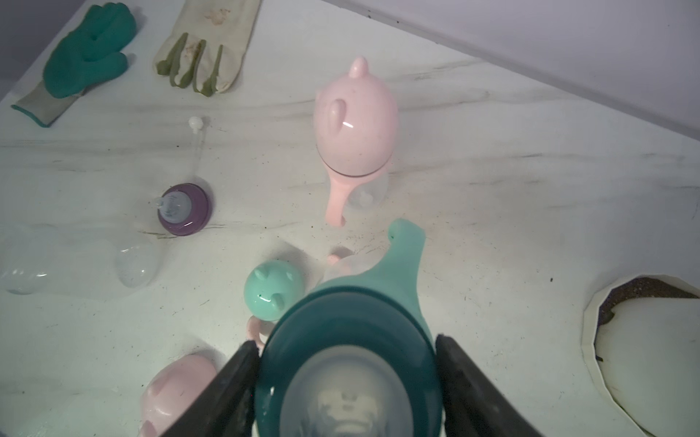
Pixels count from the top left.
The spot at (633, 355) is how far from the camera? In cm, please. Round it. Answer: Approx. 24 cm.
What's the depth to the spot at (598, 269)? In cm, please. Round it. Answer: Approx. 30 cm.
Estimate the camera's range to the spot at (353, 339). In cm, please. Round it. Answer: Approx. 8 cm.
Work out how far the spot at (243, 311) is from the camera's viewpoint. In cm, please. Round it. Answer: Approx. 31 cm.
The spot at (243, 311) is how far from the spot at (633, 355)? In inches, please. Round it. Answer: Approx. 17 in.
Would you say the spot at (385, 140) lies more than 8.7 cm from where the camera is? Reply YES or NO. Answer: YES.
